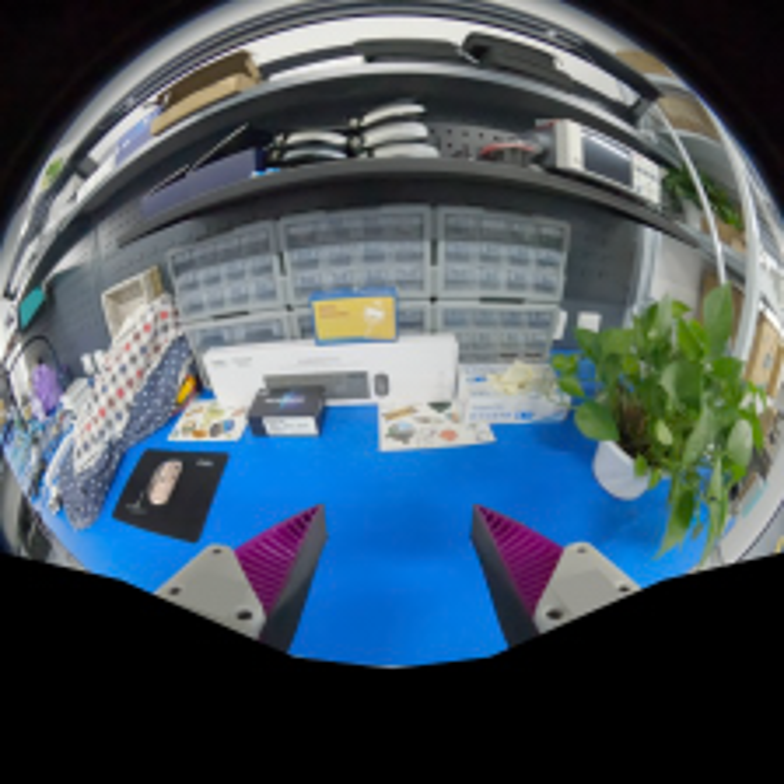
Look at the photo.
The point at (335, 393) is 3.5 cm above the tabletop.
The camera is 39.2 cm above the tabletop.
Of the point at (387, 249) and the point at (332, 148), the point at (332, 148) is higher.
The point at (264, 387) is 5.7 cm above the tabletop.
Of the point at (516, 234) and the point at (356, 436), the point at (516, 234) is higher.
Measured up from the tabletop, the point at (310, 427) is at 2.5 cm.
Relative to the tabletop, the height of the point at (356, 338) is 15.6 cm.
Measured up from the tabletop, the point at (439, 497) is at 0.0 cm.
